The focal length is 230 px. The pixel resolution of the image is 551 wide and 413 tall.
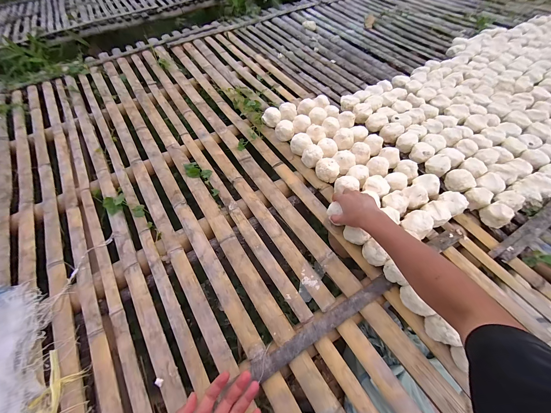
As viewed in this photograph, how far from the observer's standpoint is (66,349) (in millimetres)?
511

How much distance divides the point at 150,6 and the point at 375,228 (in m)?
2.24

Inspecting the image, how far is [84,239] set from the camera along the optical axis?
67.2 cm

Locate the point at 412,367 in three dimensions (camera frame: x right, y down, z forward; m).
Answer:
(0.282, 0.332, 0.478)

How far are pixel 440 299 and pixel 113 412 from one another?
63.3 cm

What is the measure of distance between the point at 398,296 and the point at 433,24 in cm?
159.8

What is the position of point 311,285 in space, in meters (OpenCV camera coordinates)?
(0.089, 0.199, 0.580)

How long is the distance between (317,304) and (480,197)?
55.3 centimetres

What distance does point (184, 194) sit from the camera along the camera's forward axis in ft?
2.47

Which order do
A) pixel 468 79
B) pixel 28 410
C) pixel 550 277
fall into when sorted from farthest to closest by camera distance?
pixel 468 79
pixel 550 277
pixel 28 410

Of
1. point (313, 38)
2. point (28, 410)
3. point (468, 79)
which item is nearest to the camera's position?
point (28, 410)

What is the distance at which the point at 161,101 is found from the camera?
1046 millimetres

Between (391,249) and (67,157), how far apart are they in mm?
1127

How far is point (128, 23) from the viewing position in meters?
1.60

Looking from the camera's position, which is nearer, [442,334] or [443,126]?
[442,334]

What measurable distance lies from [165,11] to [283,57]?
1103 millimetres

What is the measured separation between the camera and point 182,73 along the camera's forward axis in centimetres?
115.5

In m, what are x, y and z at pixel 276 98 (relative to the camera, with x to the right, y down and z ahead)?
(0.002, -0.477, 1.021)

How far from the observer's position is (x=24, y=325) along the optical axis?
1.740 ft

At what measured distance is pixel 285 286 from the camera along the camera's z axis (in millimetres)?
581

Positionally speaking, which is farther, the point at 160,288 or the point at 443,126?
the point at 443,126

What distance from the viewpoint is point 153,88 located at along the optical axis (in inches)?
43.47

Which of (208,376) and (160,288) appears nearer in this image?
(208,376)
